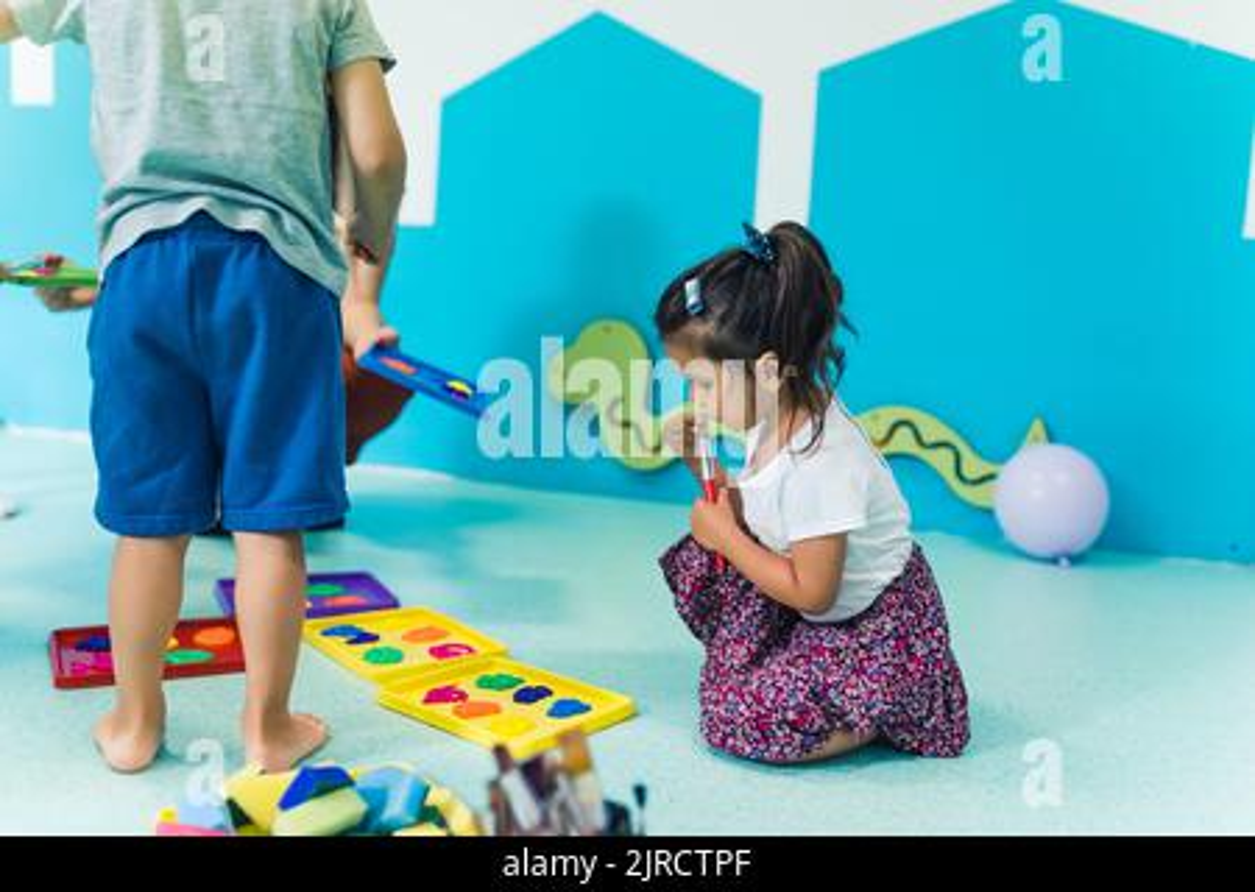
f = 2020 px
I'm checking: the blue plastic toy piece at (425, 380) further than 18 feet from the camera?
no
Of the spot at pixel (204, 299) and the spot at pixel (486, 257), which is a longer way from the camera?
the spot at pixel (486, 257)
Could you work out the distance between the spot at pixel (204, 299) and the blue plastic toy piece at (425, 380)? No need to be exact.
3 feet
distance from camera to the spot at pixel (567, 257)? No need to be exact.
13 feet
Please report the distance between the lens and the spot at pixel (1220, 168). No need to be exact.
11 feet
